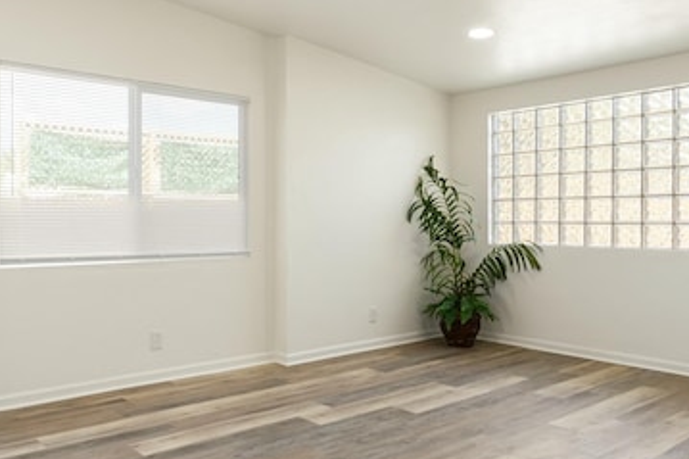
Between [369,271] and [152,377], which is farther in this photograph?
[369,271]

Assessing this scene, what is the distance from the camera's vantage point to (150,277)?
4129mm

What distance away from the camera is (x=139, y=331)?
13.3ft

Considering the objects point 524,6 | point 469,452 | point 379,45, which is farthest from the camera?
point 379,45

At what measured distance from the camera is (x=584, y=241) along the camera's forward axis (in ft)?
18.5

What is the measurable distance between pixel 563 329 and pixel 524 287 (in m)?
0.48

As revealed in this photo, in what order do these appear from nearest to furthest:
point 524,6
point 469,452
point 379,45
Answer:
1. point 469,452
2. point 524,6
3. point 379,45

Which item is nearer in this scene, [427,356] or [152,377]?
[152,377]

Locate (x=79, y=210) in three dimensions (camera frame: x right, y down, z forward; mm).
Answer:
(-1747, -126, 3786)

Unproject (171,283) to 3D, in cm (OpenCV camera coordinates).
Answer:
(-125, 39, 426)

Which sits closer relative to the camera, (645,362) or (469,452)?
(469,452)

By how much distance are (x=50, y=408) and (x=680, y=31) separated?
15.8ft

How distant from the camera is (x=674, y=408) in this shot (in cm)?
411

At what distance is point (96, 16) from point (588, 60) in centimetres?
380

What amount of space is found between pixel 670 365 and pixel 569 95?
231cm

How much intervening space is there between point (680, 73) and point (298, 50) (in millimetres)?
2881

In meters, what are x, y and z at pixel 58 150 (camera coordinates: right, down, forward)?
(-1.85, -0.51, 3.68)

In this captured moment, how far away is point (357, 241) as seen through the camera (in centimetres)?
542

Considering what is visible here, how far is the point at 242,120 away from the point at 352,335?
2.06 m

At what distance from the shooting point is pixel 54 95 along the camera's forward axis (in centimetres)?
367

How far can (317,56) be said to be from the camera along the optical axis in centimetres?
505

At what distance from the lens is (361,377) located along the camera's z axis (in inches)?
178

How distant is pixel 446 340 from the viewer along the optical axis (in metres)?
5.95
